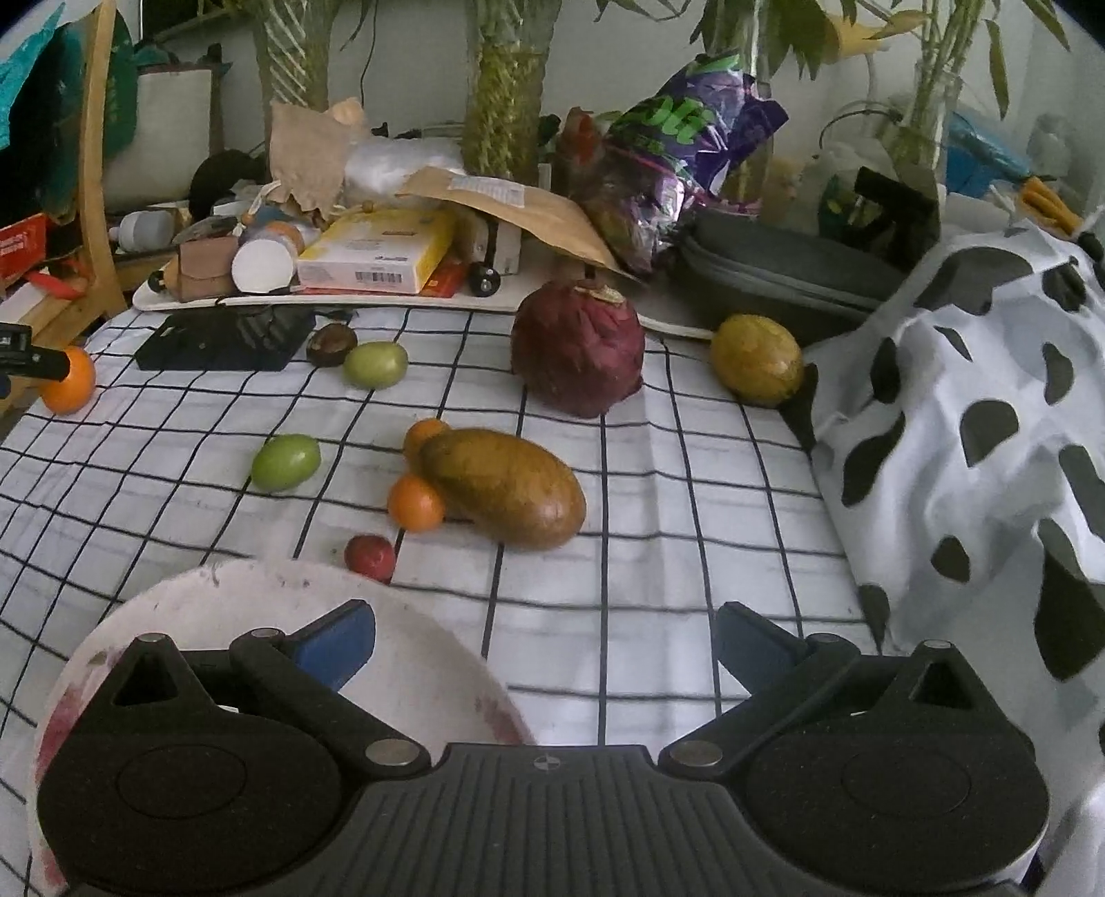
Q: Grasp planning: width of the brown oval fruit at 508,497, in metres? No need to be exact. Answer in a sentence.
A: To fit around the brown oval fruit at 508,497, the fingers should spread 0.04 metres.
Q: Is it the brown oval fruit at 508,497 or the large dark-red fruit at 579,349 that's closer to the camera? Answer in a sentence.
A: Of the large dark-red fruit at 579,349 and the brown oval fruit at 508,497, the one nearer the lens is the brown oval fruit.
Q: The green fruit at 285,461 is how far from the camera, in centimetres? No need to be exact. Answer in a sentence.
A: The range from the camera to the green fruit at 285,461 is 23 centimetres.
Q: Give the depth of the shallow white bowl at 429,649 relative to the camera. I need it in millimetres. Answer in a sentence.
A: The z-distance from the camera to the shallow white bowl at 429,649 is 166 millimetres.
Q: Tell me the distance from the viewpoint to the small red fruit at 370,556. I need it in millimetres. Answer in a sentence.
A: Seen from the camera, the small red fruit at 370,556 lies at a depth of 204 millimetres.
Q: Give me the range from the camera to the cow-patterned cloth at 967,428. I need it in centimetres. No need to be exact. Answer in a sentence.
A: The camera sees the cow-patterned cloth at 967,428 at a depth of 21 centimetres.
